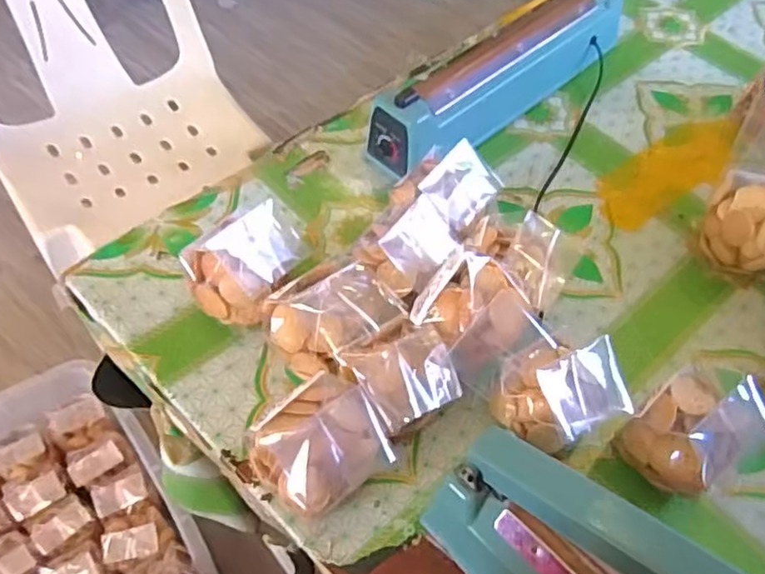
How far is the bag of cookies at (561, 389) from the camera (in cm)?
54.4
